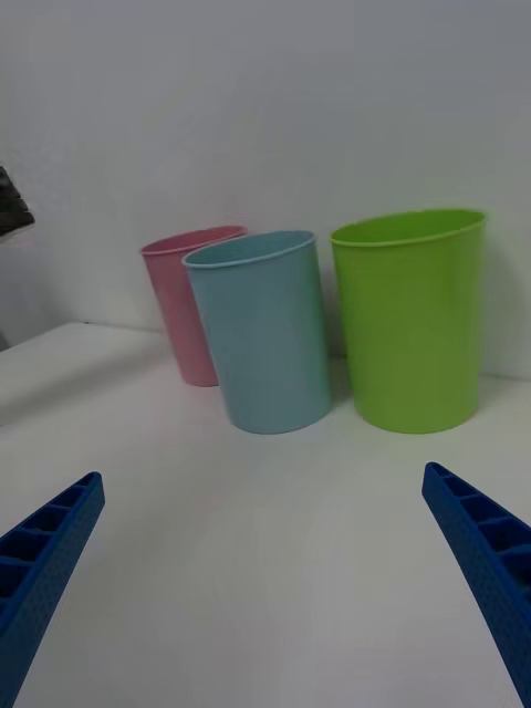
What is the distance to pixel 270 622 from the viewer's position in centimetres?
33.2

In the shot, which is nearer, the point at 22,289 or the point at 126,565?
the point at 126,565

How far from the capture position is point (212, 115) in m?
0.598

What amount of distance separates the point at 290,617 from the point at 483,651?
134 millimetres

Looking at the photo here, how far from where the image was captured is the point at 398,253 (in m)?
0.382

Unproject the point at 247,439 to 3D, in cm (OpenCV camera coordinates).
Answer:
(-1.7, 10.4, 55.0)

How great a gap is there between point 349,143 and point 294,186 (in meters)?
0.096

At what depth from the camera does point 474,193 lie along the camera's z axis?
1.500 ft

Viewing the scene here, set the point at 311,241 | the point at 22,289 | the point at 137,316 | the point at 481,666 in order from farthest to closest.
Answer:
1. the point at 22,289
2. the point at 137,316
3. the point at 311,241
4. the point at 481,666

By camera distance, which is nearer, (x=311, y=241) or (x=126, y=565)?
(x=126, y=565)

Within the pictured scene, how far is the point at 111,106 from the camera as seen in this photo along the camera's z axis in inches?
27.53

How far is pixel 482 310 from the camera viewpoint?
512 mm

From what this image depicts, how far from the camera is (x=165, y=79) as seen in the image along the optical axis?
611mm

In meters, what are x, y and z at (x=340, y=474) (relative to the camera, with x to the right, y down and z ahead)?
(0.083, 0.122, 0.456)

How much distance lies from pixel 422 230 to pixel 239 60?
0.308 metres

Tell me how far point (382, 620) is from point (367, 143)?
0.475 metres

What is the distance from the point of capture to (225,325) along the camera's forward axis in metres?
0.485

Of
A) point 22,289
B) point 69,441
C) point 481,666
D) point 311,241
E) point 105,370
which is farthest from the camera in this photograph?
point 22,289

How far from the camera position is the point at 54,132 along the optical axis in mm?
821

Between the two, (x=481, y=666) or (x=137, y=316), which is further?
(x=137, y=316)

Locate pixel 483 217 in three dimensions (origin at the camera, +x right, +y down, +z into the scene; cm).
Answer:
(21.0, -13.2, 40.7)

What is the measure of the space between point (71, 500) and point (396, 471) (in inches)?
14.48

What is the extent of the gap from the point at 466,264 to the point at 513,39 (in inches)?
7.71
